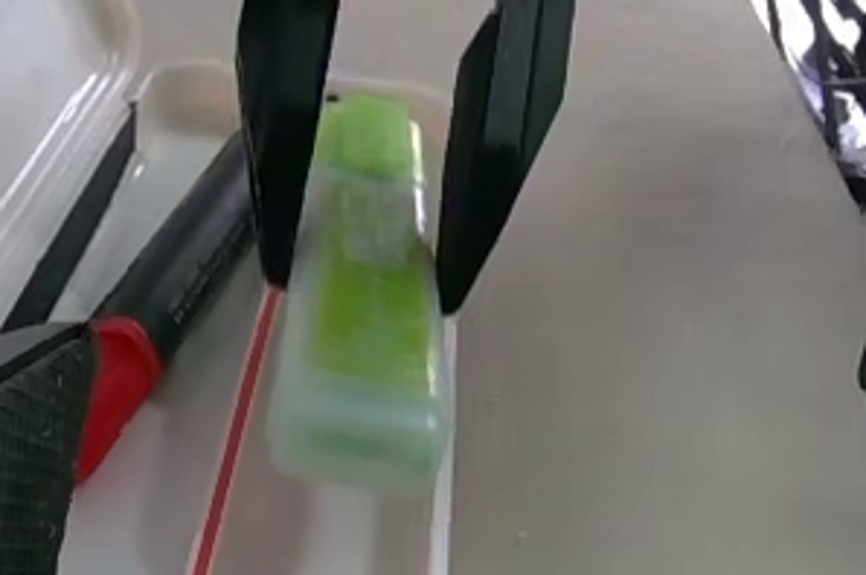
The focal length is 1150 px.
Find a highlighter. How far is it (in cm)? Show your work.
Pixel: (361, 312)
Opposite edges: (291, 281), (436, 299)
Size in pixels = √((436 - 291)² + (299 - 281)²) = 146 px
Physical size ≈ 2.6 cm
Distance from the camera = focal length · physical size / size in pixels = 1150 · 2.6 / 146 = 20.5 cm
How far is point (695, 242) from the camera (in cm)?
29.5
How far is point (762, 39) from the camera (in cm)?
42.2
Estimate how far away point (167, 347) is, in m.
0.214
